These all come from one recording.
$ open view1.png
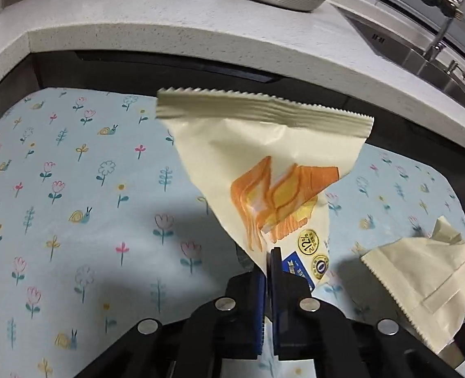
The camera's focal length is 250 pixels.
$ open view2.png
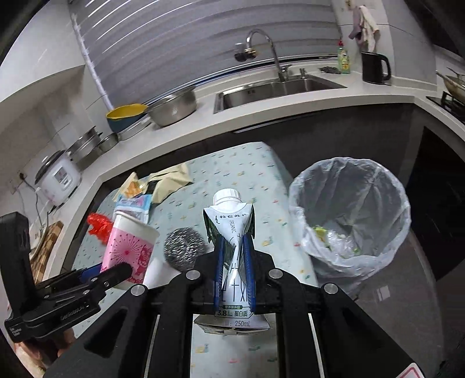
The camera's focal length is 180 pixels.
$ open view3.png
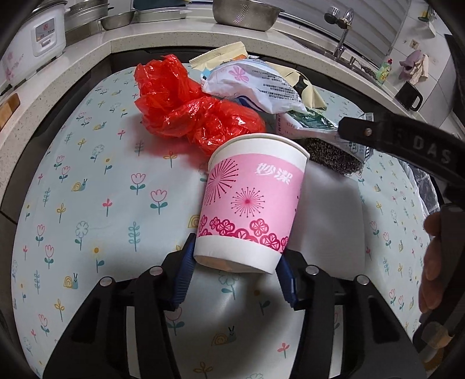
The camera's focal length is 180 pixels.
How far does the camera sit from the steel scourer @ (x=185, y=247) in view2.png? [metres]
0.276
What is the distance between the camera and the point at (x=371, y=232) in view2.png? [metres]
0.375
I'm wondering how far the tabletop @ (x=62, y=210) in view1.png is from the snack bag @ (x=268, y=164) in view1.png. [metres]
0.179
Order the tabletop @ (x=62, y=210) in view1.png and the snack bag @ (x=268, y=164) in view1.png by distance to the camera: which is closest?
snack bag
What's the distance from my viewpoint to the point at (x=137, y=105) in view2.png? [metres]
0.951
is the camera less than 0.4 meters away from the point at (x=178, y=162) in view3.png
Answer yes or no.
Yes.
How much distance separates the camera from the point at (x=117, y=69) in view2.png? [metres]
0.798
